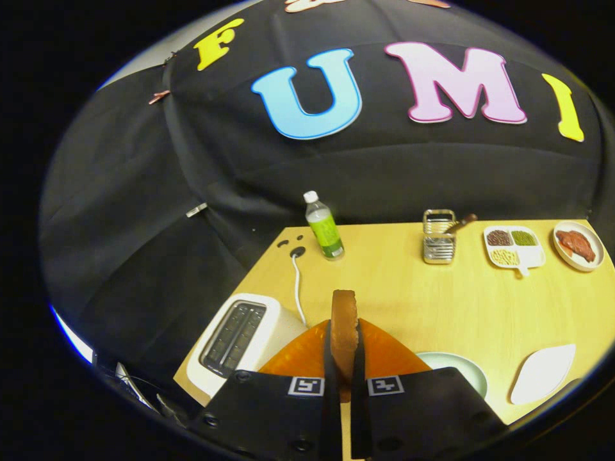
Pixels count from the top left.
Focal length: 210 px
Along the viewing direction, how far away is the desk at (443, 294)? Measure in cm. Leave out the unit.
33.6
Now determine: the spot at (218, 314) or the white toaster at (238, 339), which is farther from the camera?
spot at (218, 314)
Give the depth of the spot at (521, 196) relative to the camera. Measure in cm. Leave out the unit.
38.5
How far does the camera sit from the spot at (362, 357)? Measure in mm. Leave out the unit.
84
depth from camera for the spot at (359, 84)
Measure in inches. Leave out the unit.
16.4
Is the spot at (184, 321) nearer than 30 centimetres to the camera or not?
No
